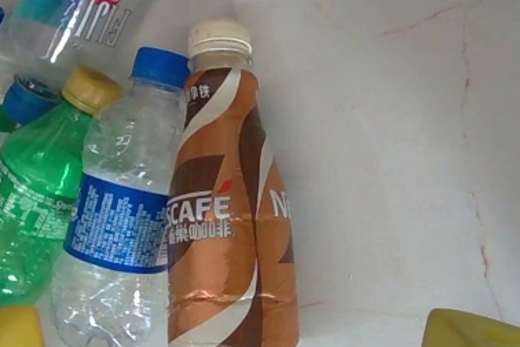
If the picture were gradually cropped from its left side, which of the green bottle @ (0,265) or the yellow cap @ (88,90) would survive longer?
the yellow cap
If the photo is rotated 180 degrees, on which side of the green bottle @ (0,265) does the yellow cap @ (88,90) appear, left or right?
left
